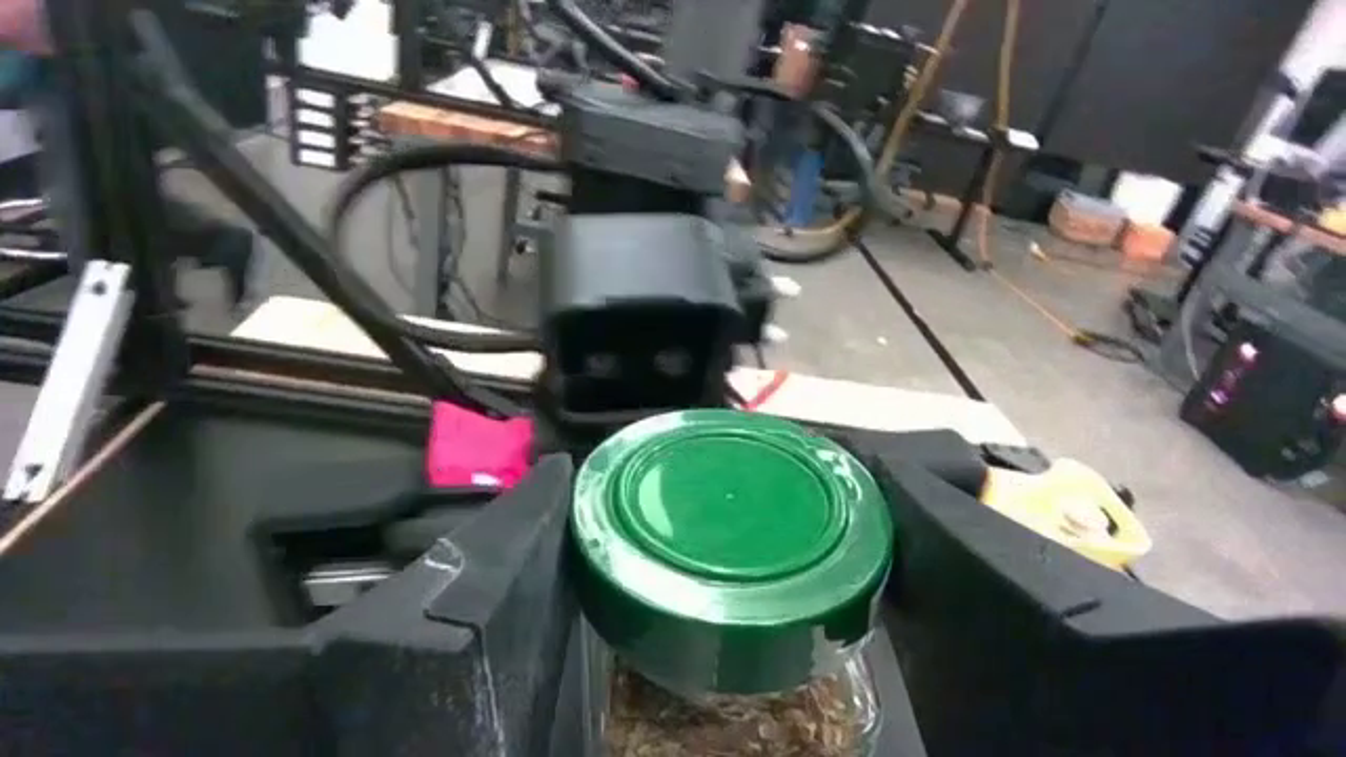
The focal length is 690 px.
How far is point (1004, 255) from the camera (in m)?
4.67
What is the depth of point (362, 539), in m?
0.17
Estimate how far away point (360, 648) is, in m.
0.04
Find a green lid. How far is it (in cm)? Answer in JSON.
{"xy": [730, 526], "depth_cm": 8.6}
